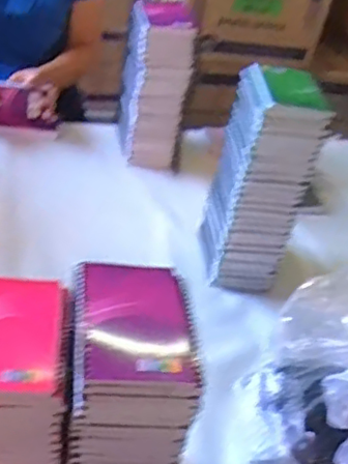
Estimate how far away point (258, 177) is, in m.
0.803
